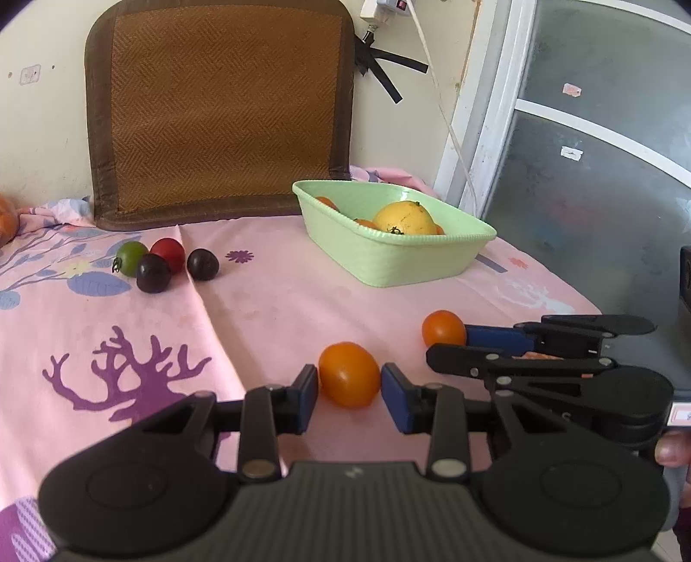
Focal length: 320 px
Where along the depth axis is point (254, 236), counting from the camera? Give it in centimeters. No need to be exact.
It's about 32cm away.
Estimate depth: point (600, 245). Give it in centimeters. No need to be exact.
41cm or so.
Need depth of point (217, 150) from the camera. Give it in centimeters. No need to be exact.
38cm or so.
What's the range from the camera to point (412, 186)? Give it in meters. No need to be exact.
About 0.57m.
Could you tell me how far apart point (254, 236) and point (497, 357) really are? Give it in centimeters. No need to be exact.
Looks like 26cm.
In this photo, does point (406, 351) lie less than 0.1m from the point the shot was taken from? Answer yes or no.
no
